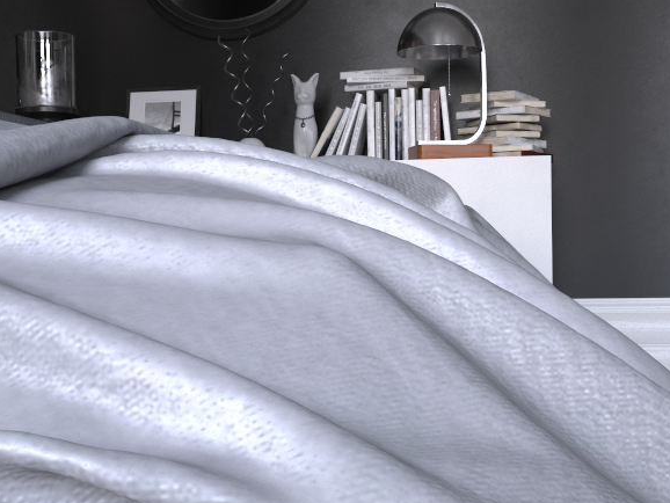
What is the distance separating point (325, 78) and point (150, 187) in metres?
3.77

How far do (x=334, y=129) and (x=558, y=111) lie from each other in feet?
3.16

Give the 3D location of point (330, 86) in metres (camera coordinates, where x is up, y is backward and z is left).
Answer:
(0.72, -4.49, 0.02)

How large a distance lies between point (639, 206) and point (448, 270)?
380 centimetres

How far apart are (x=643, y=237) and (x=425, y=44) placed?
1.31m

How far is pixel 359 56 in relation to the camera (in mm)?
4467

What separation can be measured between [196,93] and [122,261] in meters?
4.00

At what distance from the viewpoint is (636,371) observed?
72cm

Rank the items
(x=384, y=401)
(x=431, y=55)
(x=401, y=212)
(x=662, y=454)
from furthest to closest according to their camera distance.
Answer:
1. (x=431, y=55)
2. (x=401, y=212)
3. (x=662, y=454)
4. (x=384, y=401)

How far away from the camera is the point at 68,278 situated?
63 cm

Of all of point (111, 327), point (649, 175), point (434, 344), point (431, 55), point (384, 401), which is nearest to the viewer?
point (111, 327)

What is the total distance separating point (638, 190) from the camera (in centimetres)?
430

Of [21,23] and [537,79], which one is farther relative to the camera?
[21,23]

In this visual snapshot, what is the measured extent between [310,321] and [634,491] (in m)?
0.26

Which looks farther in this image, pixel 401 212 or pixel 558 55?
pixel 558 55

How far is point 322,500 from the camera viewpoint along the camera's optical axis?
1.53ft

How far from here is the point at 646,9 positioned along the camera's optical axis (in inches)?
169

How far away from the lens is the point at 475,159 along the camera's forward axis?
3.75m

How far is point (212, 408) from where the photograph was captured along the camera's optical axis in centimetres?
50

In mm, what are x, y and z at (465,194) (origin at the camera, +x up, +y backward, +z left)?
(209, -3757, -476)

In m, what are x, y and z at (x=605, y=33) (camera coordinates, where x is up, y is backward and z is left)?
(0.91, -4.31, -1.13)

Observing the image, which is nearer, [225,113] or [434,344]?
[434,344]

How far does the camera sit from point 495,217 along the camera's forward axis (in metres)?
3.74
